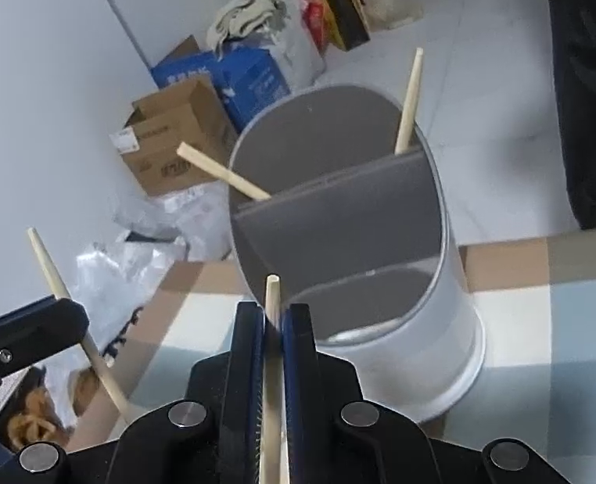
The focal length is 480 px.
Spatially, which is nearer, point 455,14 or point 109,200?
point 109,200

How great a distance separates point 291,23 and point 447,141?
693 millimetres

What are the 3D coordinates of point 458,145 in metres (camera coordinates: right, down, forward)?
(0.401, -0.232, 1.133)

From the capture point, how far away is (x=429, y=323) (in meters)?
0.218

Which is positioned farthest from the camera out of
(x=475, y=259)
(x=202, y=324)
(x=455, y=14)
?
(x=455, y=14)

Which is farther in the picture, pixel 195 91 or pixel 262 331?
pixel 195 91

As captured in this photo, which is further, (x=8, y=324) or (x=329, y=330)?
(x=329, y=330)

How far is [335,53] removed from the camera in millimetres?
1846

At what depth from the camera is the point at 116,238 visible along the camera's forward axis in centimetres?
125.1

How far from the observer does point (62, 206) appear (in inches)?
43.54

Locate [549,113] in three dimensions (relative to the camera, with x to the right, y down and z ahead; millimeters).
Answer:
(645, -310, 1076)

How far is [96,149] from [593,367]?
1.224 meters

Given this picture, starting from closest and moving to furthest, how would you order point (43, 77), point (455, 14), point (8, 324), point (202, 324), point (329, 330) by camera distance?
point (8, 324)
point (329, 330)
point (202, 324)
point (43, 77)
point (455, 14)

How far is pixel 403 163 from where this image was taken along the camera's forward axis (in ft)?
0.747

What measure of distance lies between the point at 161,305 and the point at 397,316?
28.6cm

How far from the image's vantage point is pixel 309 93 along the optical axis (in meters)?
0.252

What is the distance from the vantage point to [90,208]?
46.37 inches

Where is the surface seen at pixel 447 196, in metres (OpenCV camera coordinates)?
(0.331, -0.095, 1.025)

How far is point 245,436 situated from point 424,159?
17.6cm

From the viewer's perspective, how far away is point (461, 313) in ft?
0.800

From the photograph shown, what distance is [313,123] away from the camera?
258mm

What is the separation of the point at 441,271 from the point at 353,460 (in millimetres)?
143

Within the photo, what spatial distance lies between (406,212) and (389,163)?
0.029 m
